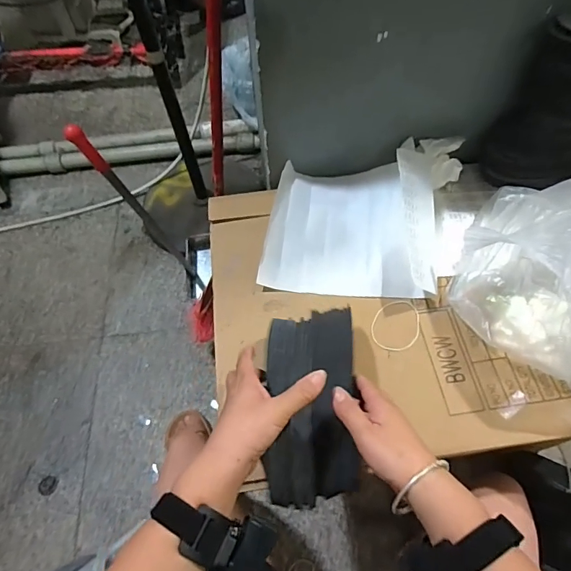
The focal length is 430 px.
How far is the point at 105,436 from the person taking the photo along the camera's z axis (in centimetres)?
107.0

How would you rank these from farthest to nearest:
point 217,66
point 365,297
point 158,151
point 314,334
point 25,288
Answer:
1. point 158,151
2. point 25,288
3. point 217,66
4. point 365,297
5. point 314,334

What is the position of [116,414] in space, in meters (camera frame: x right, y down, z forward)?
(-0.435, 0.333, 1.097)

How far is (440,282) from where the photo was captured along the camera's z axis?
1.943 ft

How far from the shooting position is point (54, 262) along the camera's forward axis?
4.379 ft

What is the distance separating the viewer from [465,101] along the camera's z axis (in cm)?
60.3

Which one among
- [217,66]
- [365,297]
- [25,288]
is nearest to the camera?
[365,297]

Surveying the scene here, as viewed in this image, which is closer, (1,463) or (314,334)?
(314,334)

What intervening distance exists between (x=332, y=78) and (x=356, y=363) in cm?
37.5

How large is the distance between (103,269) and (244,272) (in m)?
0.875

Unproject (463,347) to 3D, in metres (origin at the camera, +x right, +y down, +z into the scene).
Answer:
(0.226, 0.078, 0.541)

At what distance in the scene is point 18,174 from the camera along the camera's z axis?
4.839ft

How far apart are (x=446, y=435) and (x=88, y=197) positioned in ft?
4.648

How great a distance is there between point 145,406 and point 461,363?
843 mm

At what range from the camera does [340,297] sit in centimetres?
59.5

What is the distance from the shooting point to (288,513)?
973 mm

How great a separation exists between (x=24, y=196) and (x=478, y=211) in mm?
1459

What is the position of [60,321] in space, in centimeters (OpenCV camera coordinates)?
(-64.9, 10.5, 123.3)

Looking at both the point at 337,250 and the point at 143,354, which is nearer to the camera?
the point at 337,250

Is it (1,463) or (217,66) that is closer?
(217,66)

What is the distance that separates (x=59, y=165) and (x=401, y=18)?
140.4cm

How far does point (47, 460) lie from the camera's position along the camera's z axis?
1.045 m

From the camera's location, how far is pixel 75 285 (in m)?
1.286
